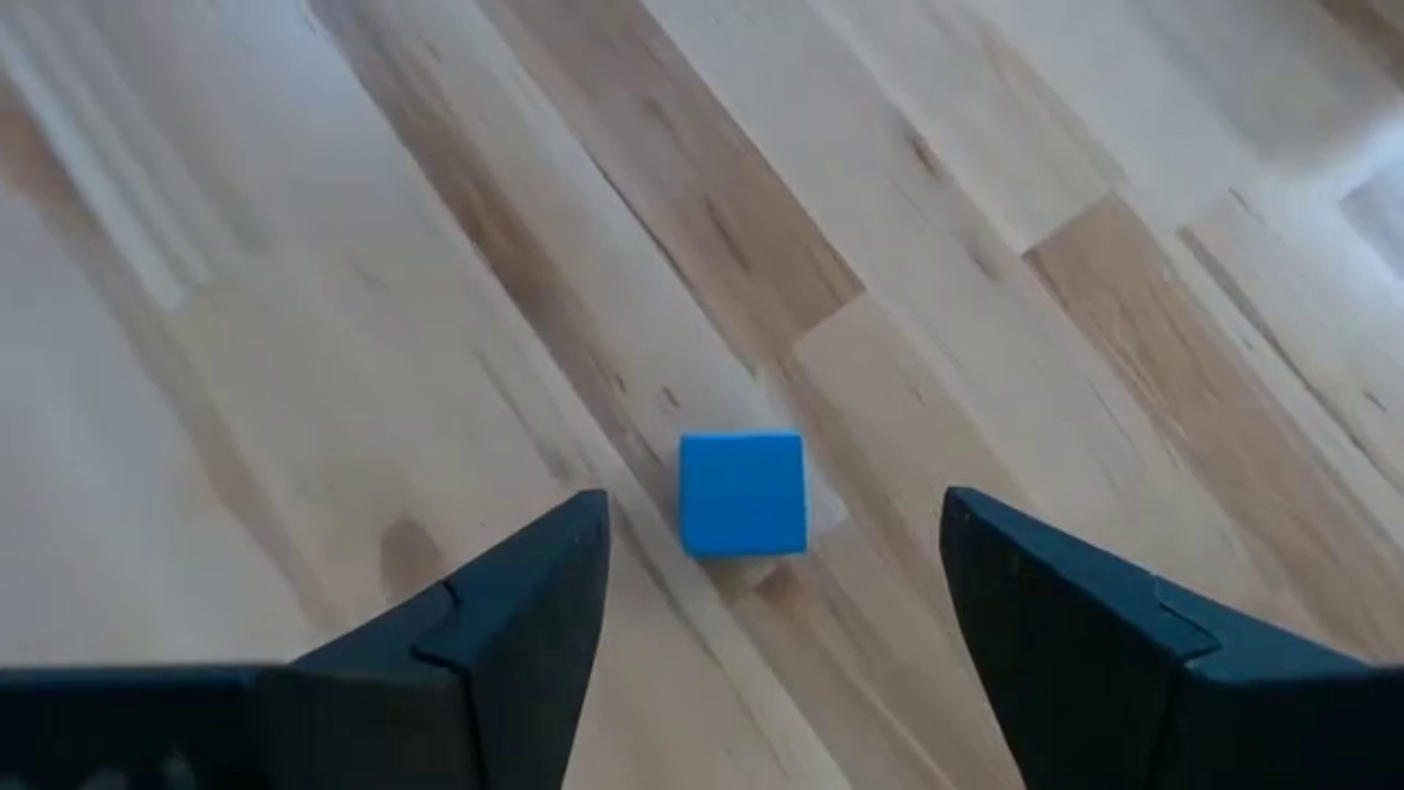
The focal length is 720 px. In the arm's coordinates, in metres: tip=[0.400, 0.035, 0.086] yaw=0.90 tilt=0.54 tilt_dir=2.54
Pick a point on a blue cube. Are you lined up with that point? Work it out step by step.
Blue cube: pixel (744, 494)
Spot straight below the gripper: (771, 522)
Gap right in the image ≈ -0.006 m
Gap up in the image ≈ 0.006 m
Image right, in the arm's axes = (cos(yaw), sin(yaw)) = (cos(0.90), sin(0.90)) = (0.622, 0.783)
Image up, in the arm's axes = (-sin(yaw), cos(yaw)) = (-0.783, 0.622)
Move = gap right * image right + gap up * image up = -0.006 * (0.622, 0.783) + 0.006 * (-0.783, 0.622) = (-0.008, -0.001) m
Goal = tip + move = (0.400, 0.035) + (-0.008, -0.001) = (0.392, 0.034) m
Distance to move = sqrt((-0.008)^2 + (-0.001)^2) = 0.008 m
Lined up (within 0.02 m)? 0.008 < 0.02, so yes
